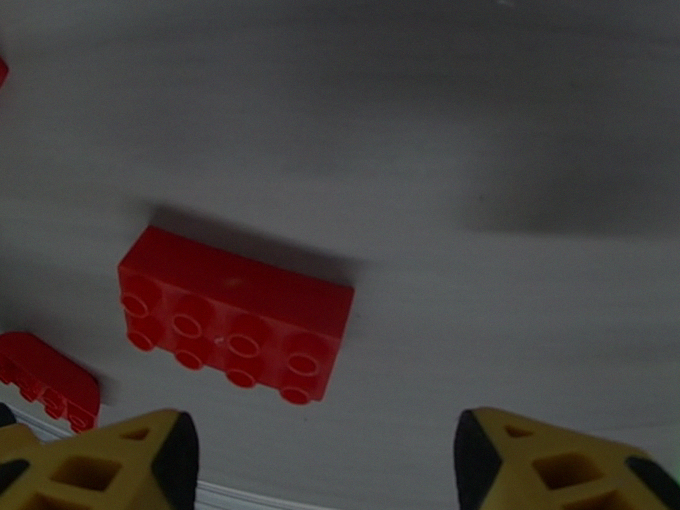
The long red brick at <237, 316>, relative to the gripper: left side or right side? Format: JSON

{"estimate": "left"}

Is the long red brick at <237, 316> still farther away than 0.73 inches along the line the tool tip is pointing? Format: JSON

{"estimate": true}

